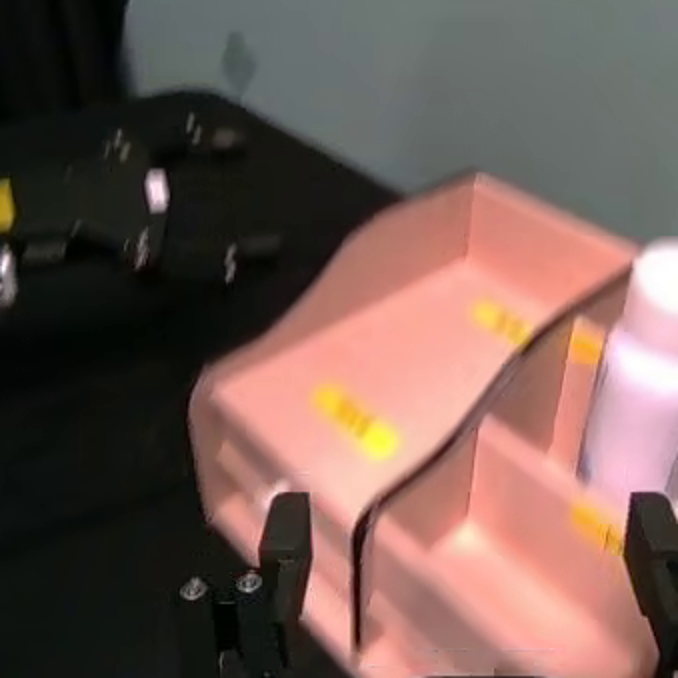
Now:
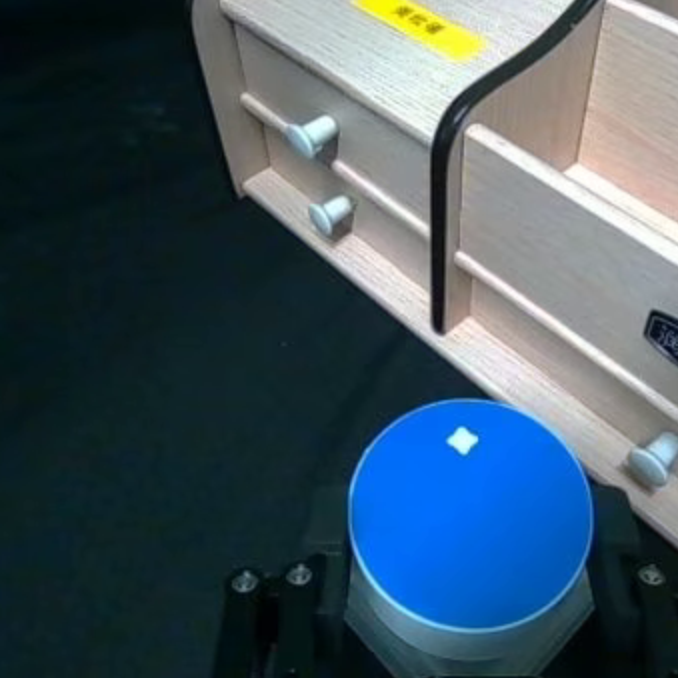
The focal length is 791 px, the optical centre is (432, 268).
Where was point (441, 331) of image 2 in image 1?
[359, 656]
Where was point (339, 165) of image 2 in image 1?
hidden
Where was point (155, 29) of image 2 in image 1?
[152, 359]
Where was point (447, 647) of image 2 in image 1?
out of view
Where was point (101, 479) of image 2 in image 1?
out of view
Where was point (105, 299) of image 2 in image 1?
[95, 617]
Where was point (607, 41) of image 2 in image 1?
[480, 452]
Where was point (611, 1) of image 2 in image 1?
[481, 428]
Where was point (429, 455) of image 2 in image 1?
out of view
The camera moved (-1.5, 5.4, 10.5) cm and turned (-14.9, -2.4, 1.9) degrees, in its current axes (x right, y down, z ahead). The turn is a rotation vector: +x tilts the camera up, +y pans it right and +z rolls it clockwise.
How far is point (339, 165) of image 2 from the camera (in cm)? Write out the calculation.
Match in image 1: hidden, so can't triangulate
Estimated depth ≈ 26.1 cm
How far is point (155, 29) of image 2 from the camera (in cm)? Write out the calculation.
Match in image 1: (152, 359)
Lens distortion: small
Corrected for the turn = (152, 359) rotated by (14.9, 2.4, -1.9) degrees = (188, 161)
Disparity in y = 161 − 29 = 132 px
Pixels from centre = 161 − 268 = -107 px
Depth = (focal length × move down − pixels from centre × move ahead) / disparity = (791 × 5.4 − (-107) × 10.5) / 132 = (4271.4 − (-1123.5)) / 132 = 5394.9 / 132 = 40.9 cm
